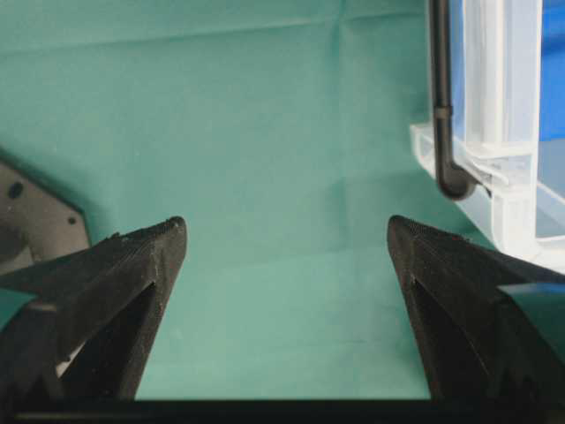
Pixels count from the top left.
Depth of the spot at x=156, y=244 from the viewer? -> 14.1 cm
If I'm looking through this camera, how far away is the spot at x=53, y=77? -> 36.2 cm
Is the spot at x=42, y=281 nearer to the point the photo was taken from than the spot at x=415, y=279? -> Yep
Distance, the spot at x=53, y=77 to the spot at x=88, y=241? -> 11.2 cm
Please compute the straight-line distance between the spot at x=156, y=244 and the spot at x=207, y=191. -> 25.5 cm
